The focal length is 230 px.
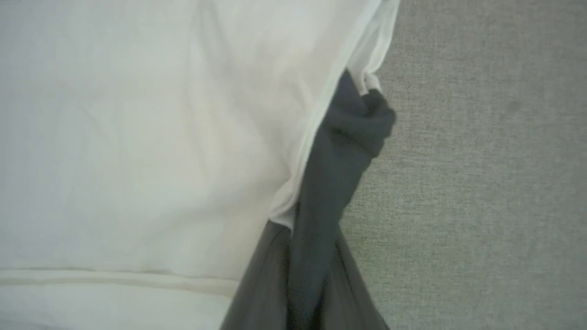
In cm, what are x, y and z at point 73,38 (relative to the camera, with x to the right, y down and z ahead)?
(-12.0, -6.9, 11.6)

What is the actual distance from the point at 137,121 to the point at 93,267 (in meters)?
0.084

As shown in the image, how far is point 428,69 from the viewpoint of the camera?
115mm

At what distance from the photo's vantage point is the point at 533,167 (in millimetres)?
117

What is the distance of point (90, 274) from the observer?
0.118m

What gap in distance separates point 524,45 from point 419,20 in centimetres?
6.2

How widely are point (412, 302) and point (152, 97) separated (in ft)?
0.579

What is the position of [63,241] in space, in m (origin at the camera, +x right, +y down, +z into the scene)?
(-0.127, 0.043, 0.119)

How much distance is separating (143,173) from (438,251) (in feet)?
0.529

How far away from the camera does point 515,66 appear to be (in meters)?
0.116

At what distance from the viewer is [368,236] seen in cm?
11.6

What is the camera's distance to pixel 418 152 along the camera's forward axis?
0.114 metres

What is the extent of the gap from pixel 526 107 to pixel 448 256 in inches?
3.63

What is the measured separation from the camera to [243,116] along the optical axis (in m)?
0.117

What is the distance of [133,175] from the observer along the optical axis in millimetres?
118

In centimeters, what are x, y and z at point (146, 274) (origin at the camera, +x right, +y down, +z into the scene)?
(-7.9, 5.9, 11.9)

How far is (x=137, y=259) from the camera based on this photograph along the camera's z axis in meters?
0.119

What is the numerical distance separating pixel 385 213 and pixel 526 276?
0.290 ft
